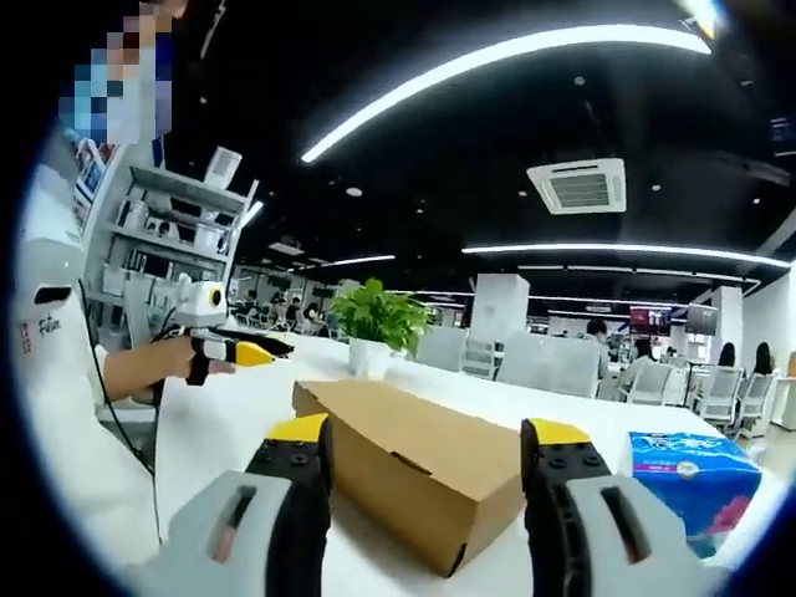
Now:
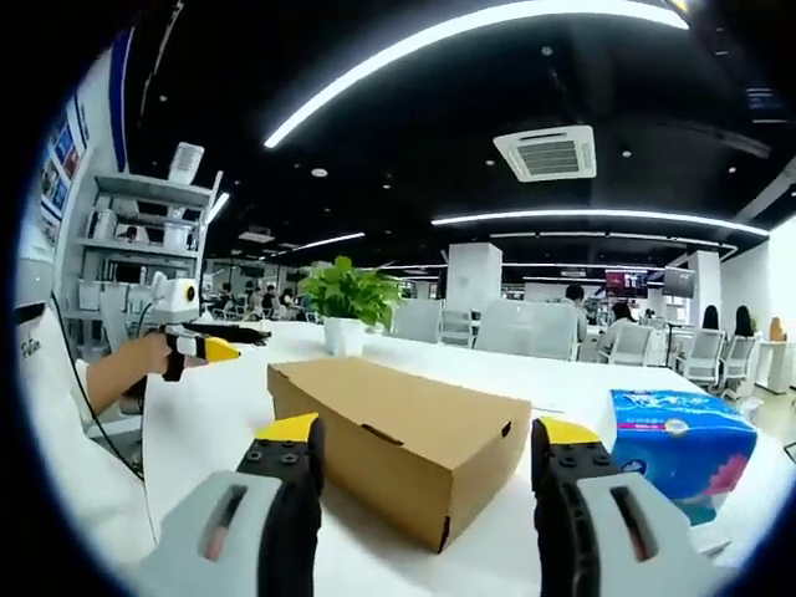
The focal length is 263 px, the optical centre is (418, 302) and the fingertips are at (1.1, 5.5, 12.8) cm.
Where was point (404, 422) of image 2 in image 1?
[428, 450]
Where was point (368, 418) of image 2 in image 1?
[394, 444]
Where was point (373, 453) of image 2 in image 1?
[396, 475]
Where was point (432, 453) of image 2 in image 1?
[454, 482]
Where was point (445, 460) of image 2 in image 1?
[466, 490]
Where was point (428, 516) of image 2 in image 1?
[442, 541]
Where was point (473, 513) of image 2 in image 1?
[487, 541]
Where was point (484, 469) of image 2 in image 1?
[504, 502]
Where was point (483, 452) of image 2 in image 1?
[506, 486]
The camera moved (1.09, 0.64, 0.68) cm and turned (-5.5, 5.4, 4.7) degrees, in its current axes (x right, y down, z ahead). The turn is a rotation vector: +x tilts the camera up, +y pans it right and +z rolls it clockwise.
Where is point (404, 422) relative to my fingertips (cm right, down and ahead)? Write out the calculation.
Same point in image 1: (428, 450)
Lens distortion: too large to triangulate
Depth ≈ 19.5 cm
Right of the camera ≈ -1.1 cm
Down from the camera ≈ 9.6 cm
Offset = (right, down, depth) − fingertips = (-1.1, 9.6, 19.5) − (1.1, 5.5, 12.8) = (-2.2, 4.1, 6.7) cm
Between the fingers? no
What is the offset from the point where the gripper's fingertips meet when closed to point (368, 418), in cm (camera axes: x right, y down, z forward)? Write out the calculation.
Same point in image 1: (394, 444)
Lens distortion: too large to triangulate
Depth ≈ 19.4 cm
Right of the camera ≈ -4.0 cm
Down from the camera ≈ 9.3 cm
Offset = (right, down, depth) − fingertips = (-4.0, 9.3, 19.4) − (1.1, 5.5, 12.8) = (-5.1, 3.8, 6.6) cm
Between the fingers? no
